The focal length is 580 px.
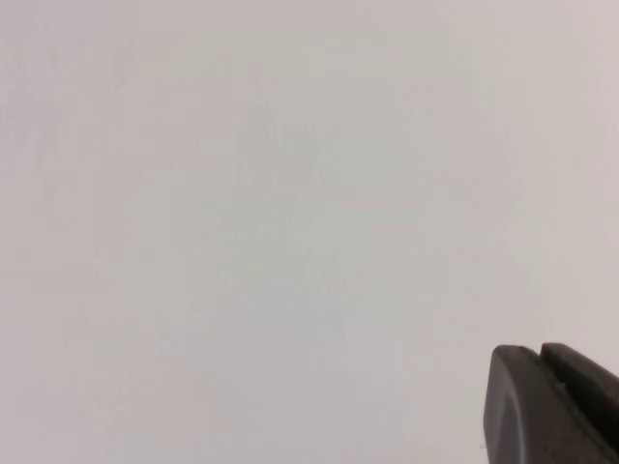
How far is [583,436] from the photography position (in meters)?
0.08

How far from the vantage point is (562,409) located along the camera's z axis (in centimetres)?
8.5

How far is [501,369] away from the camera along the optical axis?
0.10 meters

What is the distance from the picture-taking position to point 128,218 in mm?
429

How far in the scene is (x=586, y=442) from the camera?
3.03 inches

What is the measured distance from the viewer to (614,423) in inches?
3.34

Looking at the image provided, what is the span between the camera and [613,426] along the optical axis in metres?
0.09

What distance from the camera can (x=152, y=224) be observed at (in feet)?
1.41

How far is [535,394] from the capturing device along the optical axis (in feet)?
0.29
